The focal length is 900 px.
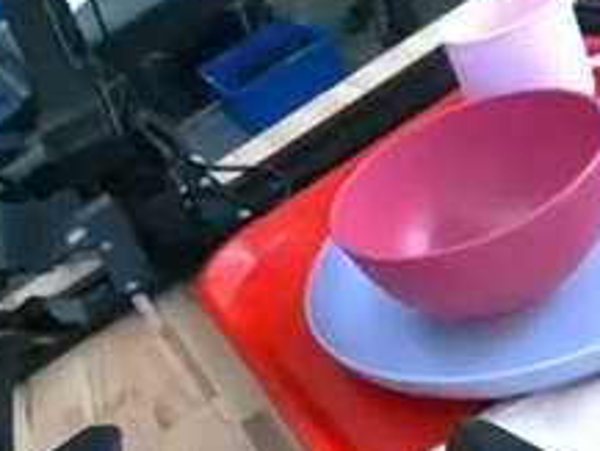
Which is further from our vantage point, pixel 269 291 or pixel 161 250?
pixel 161 250

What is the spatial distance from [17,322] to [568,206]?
285 mm

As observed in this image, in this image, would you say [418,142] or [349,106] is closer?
[418,142]

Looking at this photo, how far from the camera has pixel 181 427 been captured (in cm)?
56.4

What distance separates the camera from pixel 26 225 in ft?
1.400

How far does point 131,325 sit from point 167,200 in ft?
0.347

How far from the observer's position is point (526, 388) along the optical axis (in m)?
0.422

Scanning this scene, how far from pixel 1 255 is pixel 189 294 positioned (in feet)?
1.014

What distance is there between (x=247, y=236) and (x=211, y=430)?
0.645ft

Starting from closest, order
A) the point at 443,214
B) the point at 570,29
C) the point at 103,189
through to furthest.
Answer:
the point at 443,214
the point at 570,29
the point at 103,189

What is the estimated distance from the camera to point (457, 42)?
638mm

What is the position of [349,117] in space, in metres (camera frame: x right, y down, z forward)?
(0.042, -0.095, 0.826)

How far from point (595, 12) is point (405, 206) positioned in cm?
39.3

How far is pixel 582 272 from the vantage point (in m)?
0.500

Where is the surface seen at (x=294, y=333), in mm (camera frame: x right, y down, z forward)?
(-5, 72, 595)

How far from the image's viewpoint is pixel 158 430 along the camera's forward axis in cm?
57.0

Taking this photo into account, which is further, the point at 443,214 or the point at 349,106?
the point at 349,106

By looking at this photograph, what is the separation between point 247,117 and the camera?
3.669m

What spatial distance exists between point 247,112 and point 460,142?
3152mm

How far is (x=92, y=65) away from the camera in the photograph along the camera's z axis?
2.222 feet

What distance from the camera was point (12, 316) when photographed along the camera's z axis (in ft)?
1.550

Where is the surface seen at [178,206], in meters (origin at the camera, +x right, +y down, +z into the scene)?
(-0.102, -0.015, 0.739)

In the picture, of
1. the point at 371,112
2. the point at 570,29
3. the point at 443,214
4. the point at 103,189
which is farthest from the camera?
the point at 371,112
